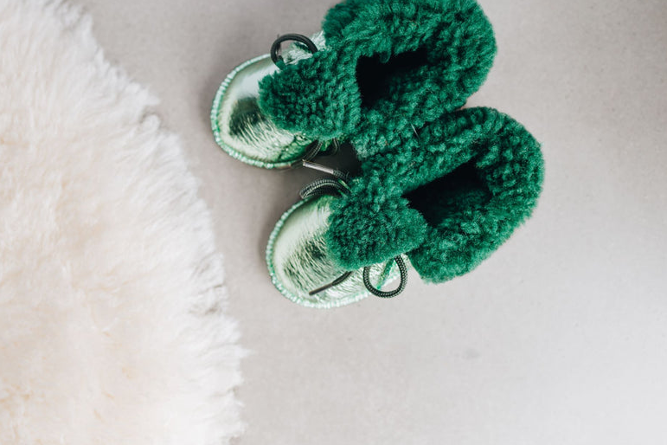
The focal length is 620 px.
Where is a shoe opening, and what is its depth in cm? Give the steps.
Position in the image: (451, 194)
Edges: (412, 208), (485, 181)
Size in pixels = √((485 − 412)² + (208 − 181)²) = 78 px
Real size ≈ 3.7 cm
Distance from the camera = focal length × real size ÷ size in pixels = 620 × 3.7 ÷ 78 = 29.4 cm
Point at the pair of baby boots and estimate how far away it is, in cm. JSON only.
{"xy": [394, 139], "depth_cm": 27.9}
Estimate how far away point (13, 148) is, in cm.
32.8
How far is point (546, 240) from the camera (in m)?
0.359
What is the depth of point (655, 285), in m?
0.360
